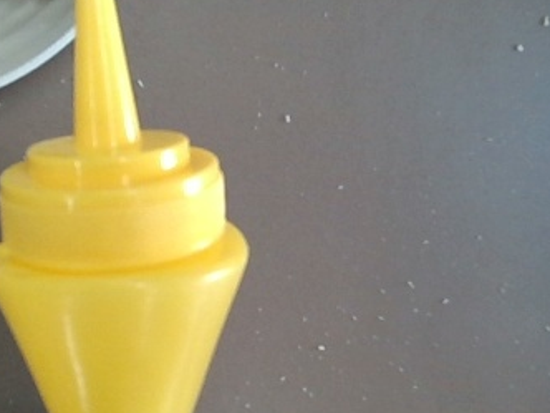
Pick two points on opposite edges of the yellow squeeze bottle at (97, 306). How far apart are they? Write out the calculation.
True size ≈ 4.2 cm
Opposite edges: (15, 335), (247, 256)
Apparent size = √((247 − 15)² + (335 − 256)²) = 245 px
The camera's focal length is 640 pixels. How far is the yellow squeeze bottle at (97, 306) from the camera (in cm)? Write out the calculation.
Distance from the camera = focal length × true size / apparent size = 640 × 4.2 / 245 = 11.0 cm
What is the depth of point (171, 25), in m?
0.254
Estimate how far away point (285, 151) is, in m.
0.281
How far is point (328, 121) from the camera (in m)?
0.284
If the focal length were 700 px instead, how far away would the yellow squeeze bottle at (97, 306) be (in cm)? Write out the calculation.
Distance from the camera = focal length × true size / apparent size = 700 × 4.2 / 245 = 12.0 cm
